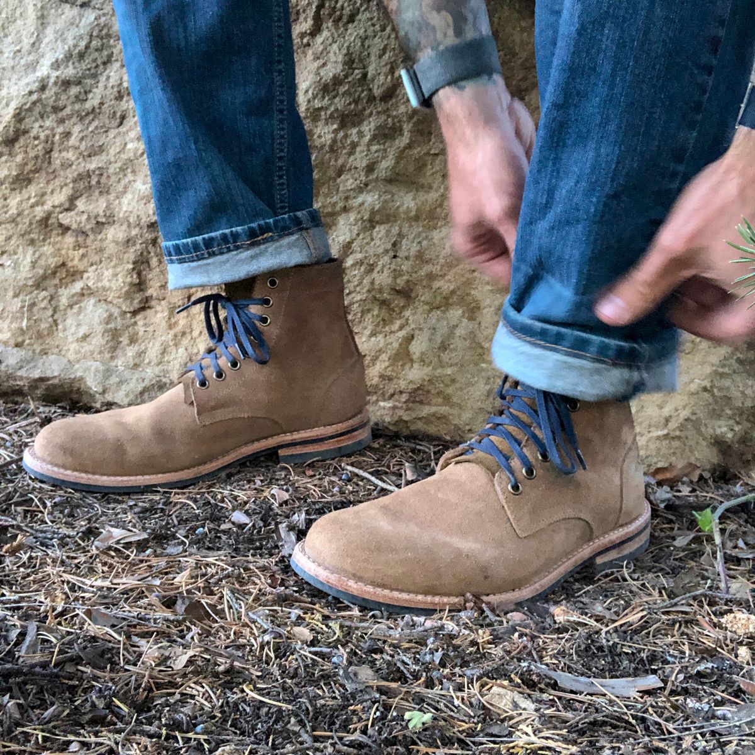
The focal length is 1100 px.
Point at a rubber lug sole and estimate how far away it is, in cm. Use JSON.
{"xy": [502, 603], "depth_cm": 87.7}
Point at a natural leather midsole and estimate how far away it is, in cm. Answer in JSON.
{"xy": [491, 598], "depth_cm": 87.4}
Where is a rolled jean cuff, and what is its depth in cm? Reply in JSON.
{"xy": [582, 360], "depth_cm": 83.9}
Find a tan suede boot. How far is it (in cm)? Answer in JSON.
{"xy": [494, 514], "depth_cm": 89.3}
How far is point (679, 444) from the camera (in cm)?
117.6
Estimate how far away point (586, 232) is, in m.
0.813
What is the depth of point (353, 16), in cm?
121.8
